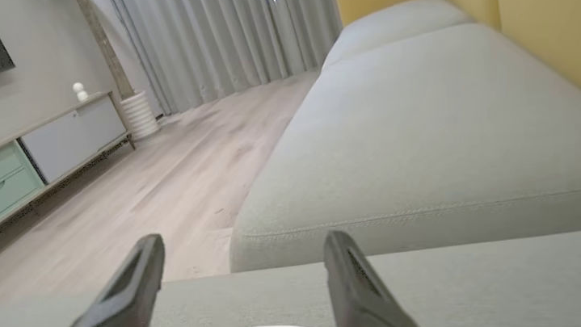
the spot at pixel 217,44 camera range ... 3.74 metres.
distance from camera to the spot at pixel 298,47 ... 3.64 metres.
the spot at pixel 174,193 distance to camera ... 1.89 metres.
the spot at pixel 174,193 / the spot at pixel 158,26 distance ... 2.45 metres.
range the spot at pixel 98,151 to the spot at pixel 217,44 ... 1.59 metres.
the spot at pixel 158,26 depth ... 3.77 metres.
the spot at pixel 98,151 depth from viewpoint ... 2.69 metres.
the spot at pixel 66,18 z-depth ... 3.18 metres.
